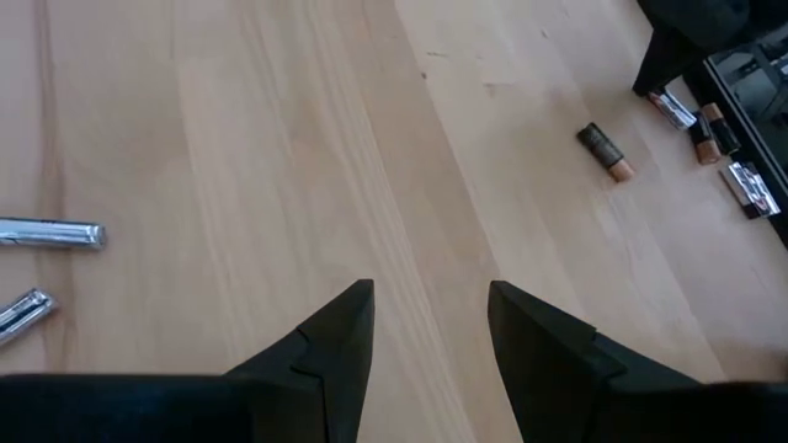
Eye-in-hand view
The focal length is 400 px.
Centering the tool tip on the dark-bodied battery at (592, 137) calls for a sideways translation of 13.0 cm to the right.
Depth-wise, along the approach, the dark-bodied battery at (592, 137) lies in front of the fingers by 19.2 cm.
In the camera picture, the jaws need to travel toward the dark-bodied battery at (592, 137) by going up.
